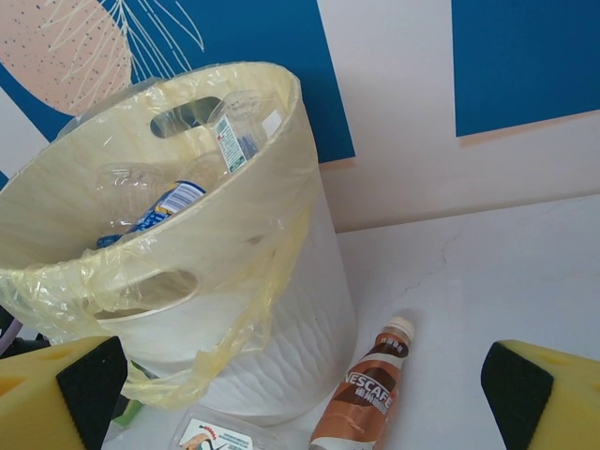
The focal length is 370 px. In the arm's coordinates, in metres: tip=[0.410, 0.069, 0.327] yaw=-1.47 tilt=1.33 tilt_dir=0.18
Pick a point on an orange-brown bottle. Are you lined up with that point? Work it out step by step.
Orange-brown bottle: at (352, 424)
Going straight down, the gripper lands: below the image
Gap right in the image ~ -0.032 m
Gap up in the image ~ 0.076 m
Image right, in the arm's axes = (cos(yaw), sin(yaw)) = (cos(-1.47), sin(-1.47)) = (0.101, -0.995)
Image up, in the arm's axes = (-sin(yaw), cos(yaw)) = (0.995, 0.101)
Move = gap right * image right + gap up * image up = -0.032 * (0.101, -0.995) + 0.076 * (0.995, 0.101) = (0.072, 0.040) m
Goal = tip + move = (0.410, 0.069) + (0.072, 0.040) = (0.482, 0.109) m
Distance to move = sqrt(0.072**2 + 0.040**2) = 0.082 m
Lined up (within 0.02 m)? 0.082 >= 0.02, so no
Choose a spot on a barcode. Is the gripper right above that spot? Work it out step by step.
Barcode: at (186, 192)
Going straight down, the gripper lands: below the image
Gap right in the image ~ -0.134 m
Gap up in the image ~ 0.219 m
Image right, in the arm's axes = (cos(yaw), sin(yaw)) = (cos(-1.47), sin(-1.47)) = (0.101, -0.995)
Image up, in the arm's axes = (-sin(yaw), cos(yaw)) = (0.995, 0.101)
Move = gap right * image right + gap up * image up = -0.134 * (0.101, -0.995) + 0.219 * (0.995, 0.101) = (0.204, 0.155) m
Goal = tip + move = (0.410, 0.069) + (0.204, 0.155) = (0.614, 0.224) m
Distance to move = sqrt(0.204**2 + 0.155**2) = 0.256 m
Lined up (within 0.02 m)? 0.256 >= 0.02, so no
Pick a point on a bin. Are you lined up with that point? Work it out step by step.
Bin: at (226, 300)
Going straight down, the gripper lands: below the image
Gap right in the image ~ -0.077 m
Gap up in the image ~ 0.095 m
Image right, in the arm's axes = (cos(yaw), sin(yaw)) = (cos(-1.47), sin(-1.47)) = (0.101, -0.995)
Image up, in the arm's axes = (-sin(yaw), cos(yaw)) = (0.995, 0.101)
Move = gap right * image right + gap up * image up = -0.077 * (0.101, -0.995) + 0.095 * (0.995, 0.101) = (0.087, 0.086) m
Goal = tip + move = (0.410, 0.069) + (0.087, 0.086) = (0.497, 0.155) m
Distance to move = sqrt(0.087**2 + 0.086**2) = 0.122 m
Lined up (within 0.02 m)? 0.122 >= 0.02, so no
